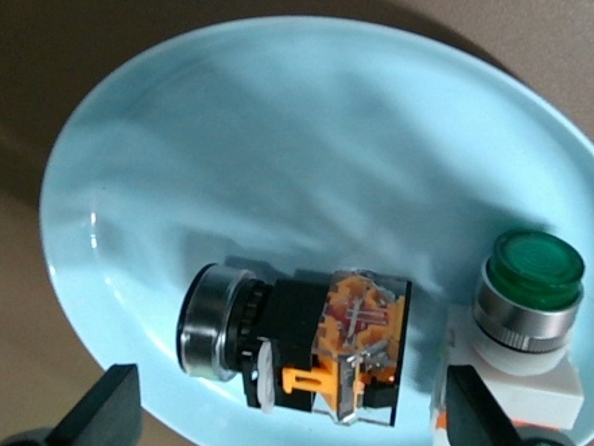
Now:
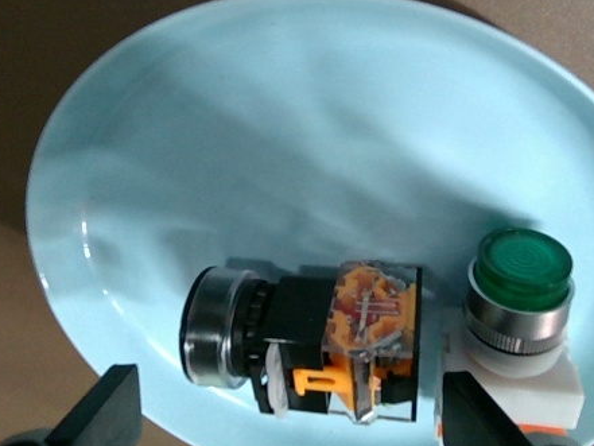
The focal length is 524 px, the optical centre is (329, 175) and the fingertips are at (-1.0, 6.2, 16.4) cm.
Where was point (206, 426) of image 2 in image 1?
[195, 415]
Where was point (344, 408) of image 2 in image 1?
[327, 409]
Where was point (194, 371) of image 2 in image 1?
[188, 361]
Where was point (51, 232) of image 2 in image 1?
[62, 220]
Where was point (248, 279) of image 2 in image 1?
[246, 279]
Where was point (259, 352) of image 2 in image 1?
[252, 349]
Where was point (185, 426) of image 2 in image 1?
[174, 414]
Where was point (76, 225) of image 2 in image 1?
[85, 216]
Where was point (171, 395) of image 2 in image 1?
[163, 383]
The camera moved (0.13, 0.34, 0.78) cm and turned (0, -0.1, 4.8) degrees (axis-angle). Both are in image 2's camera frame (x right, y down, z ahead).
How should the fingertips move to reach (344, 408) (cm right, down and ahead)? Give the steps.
In image 1: (327, 409)
Lens distortion: small
Corrected for the turn = (327, 409) rotated by (0, 0.1, -4.8) degrees = (348, 408)
Shift in x = 348 − 344 = 4 px, too small to triangulate
Depth by eye ≈ 14.6 cm
Right of the camera = (x − centre x) × depth / focal length = (344 − 329) × 14.6 / 524 = 0.4 cm
Down from the camera = (y − centre y) × depth / focal length = (408 − 175) × 14.6 / 524 = 6.5 cm
Offset = (right, down, depth) − fingertips = (0.4, 6.5, 14.6) − (-1.0, 6.2, 16.4) = (1.4, 0.3, -1.8) cm
Between the fingers? yes
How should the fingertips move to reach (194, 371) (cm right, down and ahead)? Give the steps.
In image 1: (188, 361)
Lens distortion: small
Corrected for the turn = (188, 361) rotated by (0, 0.1, -4.8) degrees = (205, 372)
Shift in x = 205 − 194 = 11 px
Pixels from centre = 205 − 329 = -124 px
Depth = (focal length × move right − pixels from centre × move ahead) / shift = (524 × 0.13 − (-124) × 0.78) / 11 = (68.12 − (-96.72)) / 11 = 164.84 / 11 = 15.0 cm
Right of the camera = (x − centre x) × depth / focal length = (194 − 329) × 15.0 / 524 = -3.9 cm
Down from the camera = (y − centre y) × depth / focal length = (371 − 175) × 15.0 / 524 = 5.6 cm
Offset = (right, down, depth) − fingertips = (-3.9, 5.6, 15.0) − (-1.0, 6.2, 16.4) = (-2.9, -0.6, -1.4) cm
Between the fingers? maybe
